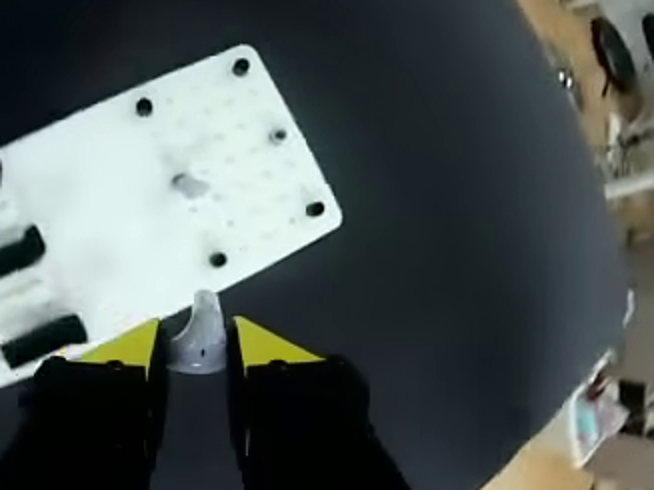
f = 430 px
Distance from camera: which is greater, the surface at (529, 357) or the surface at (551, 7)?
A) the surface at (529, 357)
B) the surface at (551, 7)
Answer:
B
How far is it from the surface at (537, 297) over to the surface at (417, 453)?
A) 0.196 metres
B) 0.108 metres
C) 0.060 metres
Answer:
A
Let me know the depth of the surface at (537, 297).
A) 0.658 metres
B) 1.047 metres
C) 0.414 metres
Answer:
C
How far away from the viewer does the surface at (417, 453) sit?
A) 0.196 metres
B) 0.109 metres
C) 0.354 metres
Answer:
C
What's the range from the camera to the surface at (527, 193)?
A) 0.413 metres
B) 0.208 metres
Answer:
A
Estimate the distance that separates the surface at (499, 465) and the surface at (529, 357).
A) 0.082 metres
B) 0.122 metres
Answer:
B
